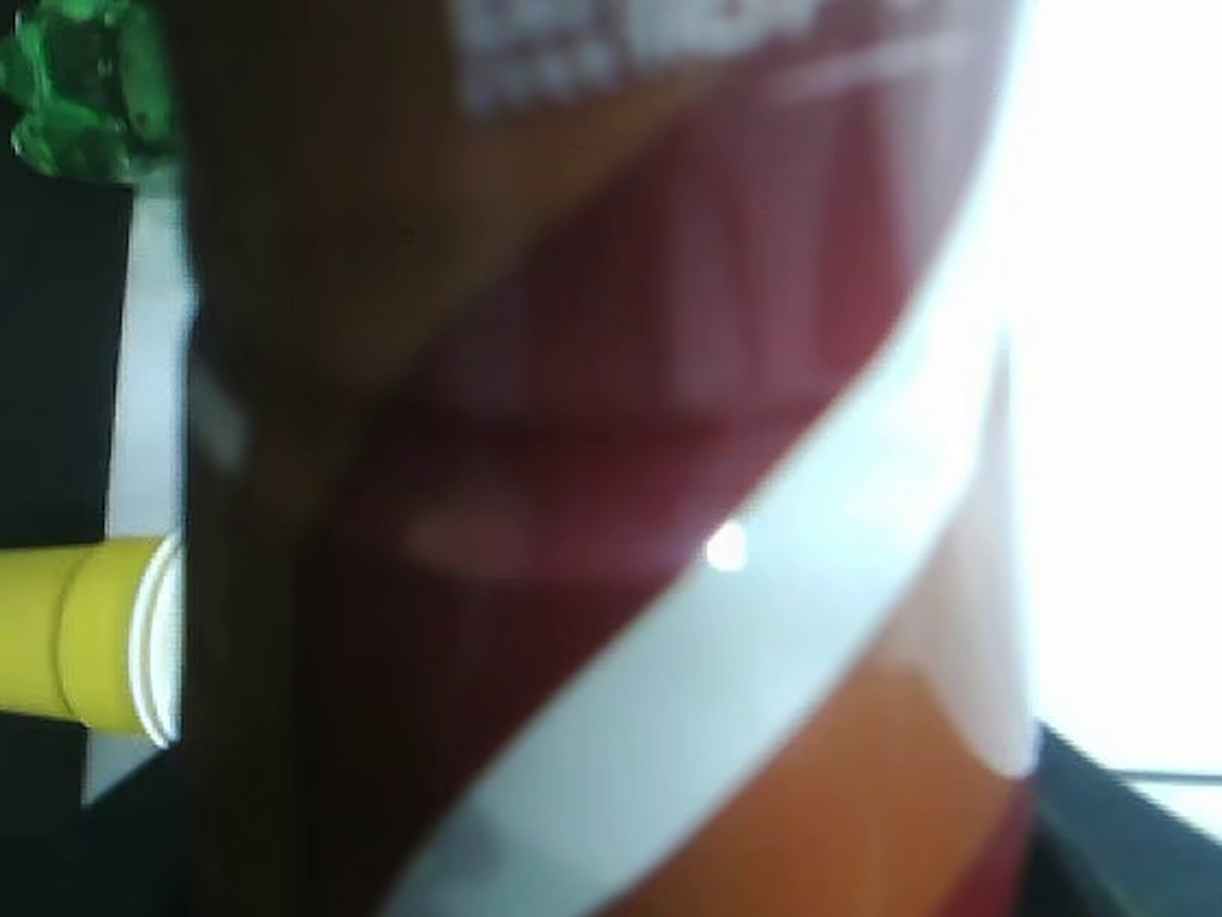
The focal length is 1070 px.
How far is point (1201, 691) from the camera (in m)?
0.418
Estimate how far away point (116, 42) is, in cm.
38.0
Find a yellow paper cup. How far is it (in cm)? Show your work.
Location: (64, 634)
Endpoints: (51, 549), (51, 717)
Apparent size = 717 - 549 = 168 px
Actual size: about 5.6 cm
Depth = focal length * actual size / apparent size = 1070 * 5.6 / 168 = 35.7 cm
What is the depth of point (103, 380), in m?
0.449
